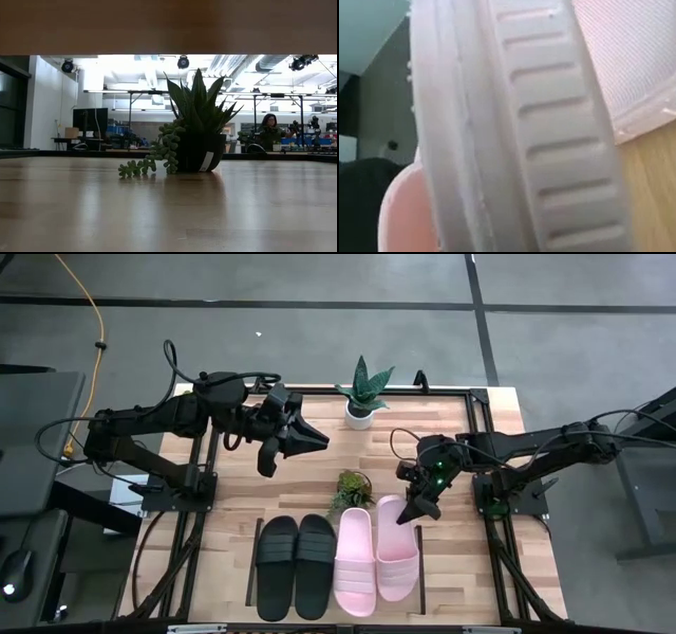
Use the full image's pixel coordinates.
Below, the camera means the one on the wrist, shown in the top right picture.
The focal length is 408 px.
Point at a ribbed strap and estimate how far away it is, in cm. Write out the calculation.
Pixel: (531, 161)
Edge pixels: (427, 185), (614, 140)
Apparent size = √((614 − 427)² + (185 − 140)²) = 192 px
True size ≈ 3.1 cm
Distance = focal length × true size ÷ apparent size = 408 × 3.1 ÷ 192 = 6.6 cm
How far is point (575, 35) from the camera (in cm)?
6.9
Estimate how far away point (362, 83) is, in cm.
388.1
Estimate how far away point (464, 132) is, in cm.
6.4
